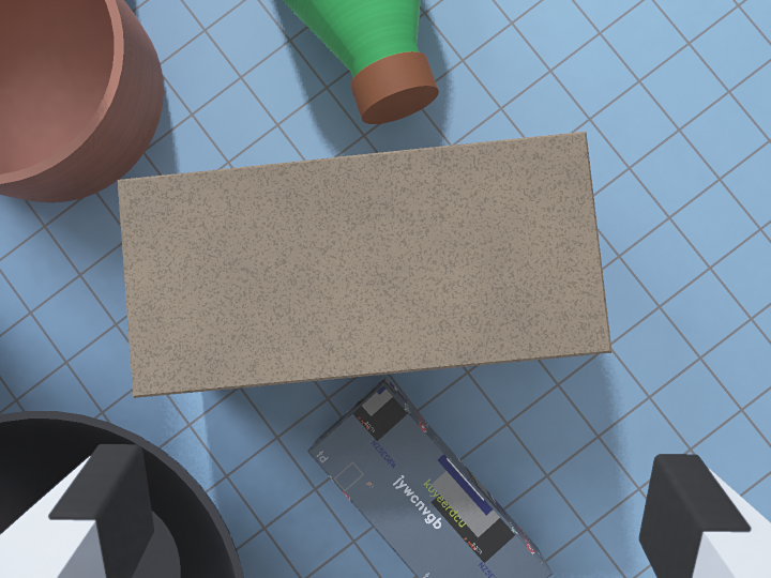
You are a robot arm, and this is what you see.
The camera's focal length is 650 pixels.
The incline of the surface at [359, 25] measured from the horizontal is 31 degrees.
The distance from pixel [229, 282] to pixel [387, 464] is 9 centimetres.
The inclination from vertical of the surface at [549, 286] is 90 degrees.
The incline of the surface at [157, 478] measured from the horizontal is 49 degrees.
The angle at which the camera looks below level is 86 degrees.
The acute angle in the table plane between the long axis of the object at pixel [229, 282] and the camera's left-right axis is 6 degrees.
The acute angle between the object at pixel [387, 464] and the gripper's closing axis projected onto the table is 47 degrees.
